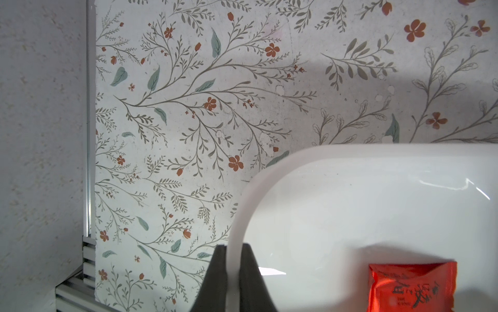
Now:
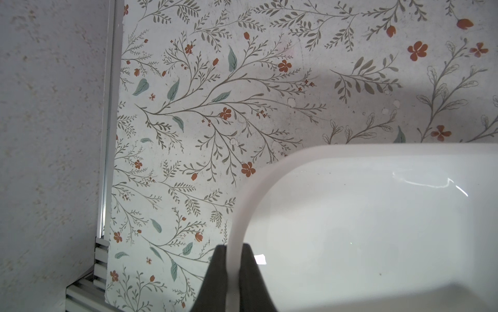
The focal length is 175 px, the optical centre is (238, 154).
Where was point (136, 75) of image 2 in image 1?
[113, 63]
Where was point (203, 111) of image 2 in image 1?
[186, 102]
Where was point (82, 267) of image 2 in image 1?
[71, 266]
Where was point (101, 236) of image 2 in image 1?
[88, 235]
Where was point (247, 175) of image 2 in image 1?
[235, 170]
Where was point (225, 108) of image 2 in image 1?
[209, 97]
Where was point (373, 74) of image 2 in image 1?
[366, 58]
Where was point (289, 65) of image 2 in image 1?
[277, 49]
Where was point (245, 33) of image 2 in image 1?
[229, 13]
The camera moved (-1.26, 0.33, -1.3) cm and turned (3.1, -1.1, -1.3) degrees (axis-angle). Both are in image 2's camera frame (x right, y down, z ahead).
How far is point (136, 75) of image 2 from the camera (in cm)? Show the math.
Same point in image 1: (113, 63)
Lens distortion: small, but non-square pixels can throw off triangulation
Depth by eye ≈ 28.6 cm
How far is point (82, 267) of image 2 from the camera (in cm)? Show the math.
Same point in image 1: (71, 266)
Lens distortion: small, but non-square pixels can throw off triangulation
Depth by eye ≈ 34.0 cm
